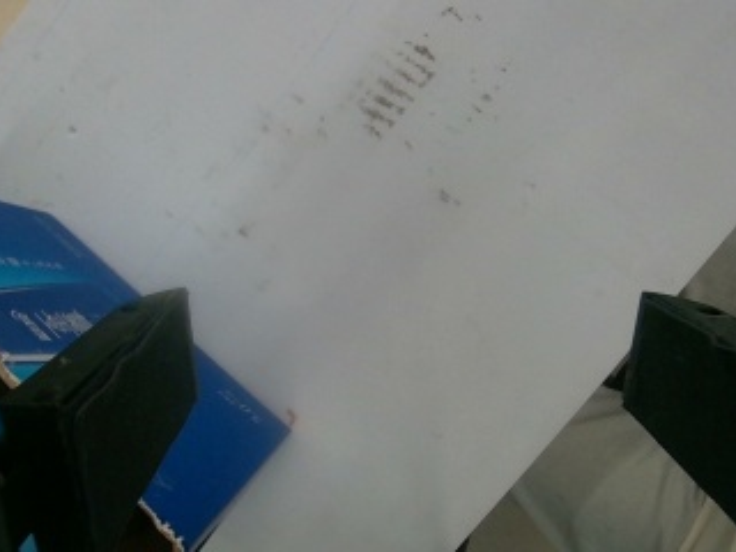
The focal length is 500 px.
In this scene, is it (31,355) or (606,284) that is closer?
(31,355)

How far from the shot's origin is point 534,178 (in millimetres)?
346

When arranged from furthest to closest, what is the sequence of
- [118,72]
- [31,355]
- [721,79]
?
[118,72], [721,79], [31,355]

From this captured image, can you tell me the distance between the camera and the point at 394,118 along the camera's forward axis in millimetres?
354

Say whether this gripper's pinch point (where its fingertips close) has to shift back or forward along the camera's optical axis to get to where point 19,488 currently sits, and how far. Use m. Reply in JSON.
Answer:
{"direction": "back", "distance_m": 0.055}

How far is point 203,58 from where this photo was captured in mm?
366

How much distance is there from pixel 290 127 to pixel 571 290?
22.8 centimetres

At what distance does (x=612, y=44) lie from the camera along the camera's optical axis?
345 millimetres

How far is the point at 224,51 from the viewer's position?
365 mm

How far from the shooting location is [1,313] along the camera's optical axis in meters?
0.219

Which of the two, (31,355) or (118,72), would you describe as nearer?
(31,355)

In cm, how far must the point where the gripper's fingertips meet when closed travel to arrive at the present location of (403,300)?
23.8

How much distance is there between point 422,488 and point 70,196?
0.335 meters

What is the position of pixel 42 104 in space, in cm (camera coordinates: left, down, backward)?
(24.8, -13.1, -37.4)

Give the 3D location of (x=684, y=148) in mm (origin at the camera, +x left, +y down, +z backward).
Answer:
(-214, -87, -340)

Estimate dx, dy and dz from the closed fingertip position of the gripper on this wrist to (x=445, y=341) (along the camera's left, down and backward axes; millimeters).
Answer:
(-46, 38, -234)

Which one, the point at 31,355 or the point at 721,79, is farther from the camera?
the point at 721,79

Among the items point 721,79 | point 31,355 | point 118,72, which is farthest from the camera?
point 118,72

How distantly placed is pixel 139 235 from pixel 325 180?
14.4 cm

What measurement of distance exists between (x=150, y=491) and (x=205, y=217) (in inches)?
8.25

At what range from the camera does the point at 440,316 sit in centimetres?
34.9

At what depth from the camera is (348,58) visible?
1.174ft

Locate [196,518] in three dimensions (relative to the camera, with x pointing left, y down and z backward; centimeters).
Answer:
(7.2, 10.2, -20.8)

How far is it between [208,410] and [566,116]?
0.305 meters

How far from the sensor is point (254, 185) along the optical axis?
1.181 ft

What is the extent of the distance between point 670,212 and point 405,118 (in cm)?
19.1

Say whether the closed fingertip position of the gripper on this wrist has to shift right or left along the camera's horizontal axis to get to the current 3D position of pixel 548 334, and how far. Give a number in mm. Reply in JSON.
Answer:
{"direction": "right", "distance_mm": 116}
